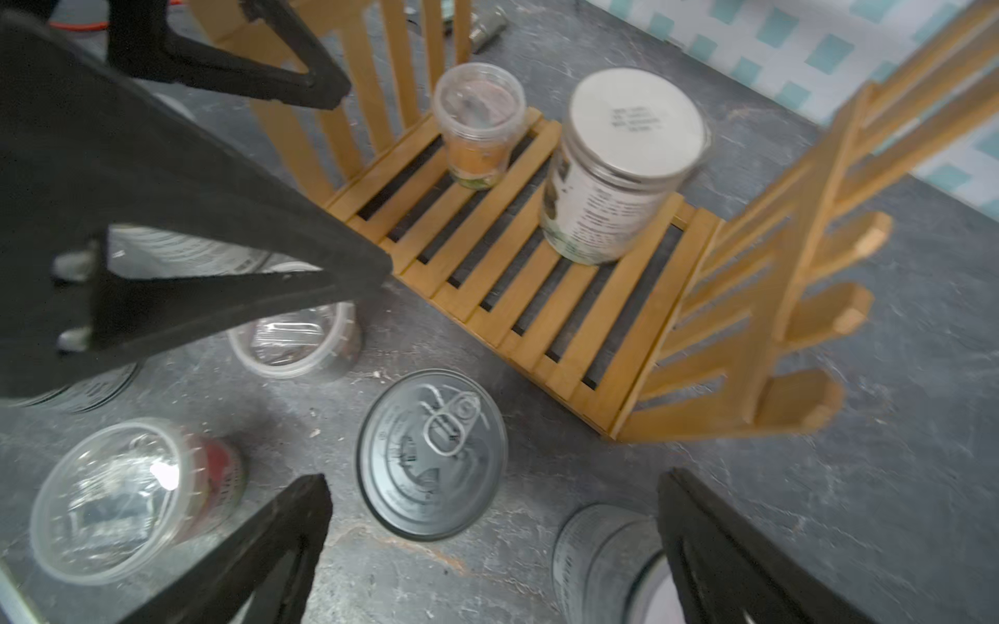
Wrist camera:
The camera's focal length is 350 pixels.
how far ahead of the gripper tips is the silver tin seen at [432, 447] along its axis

Around 0.065 m

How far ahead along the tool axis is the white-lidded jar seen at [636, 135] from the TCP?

Around 0.169 m

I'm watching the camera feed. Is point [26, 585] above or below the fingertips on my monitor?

Below

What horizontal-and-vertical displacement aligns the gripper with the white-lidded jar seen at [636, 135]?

Right: 0.085 m, up: 0.078 m

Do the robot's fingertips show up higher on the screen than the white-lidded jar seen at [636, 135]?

No

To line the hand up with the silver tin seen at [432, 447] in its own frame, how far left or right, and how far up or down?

Left: 0.032 m, down: 0.052 m

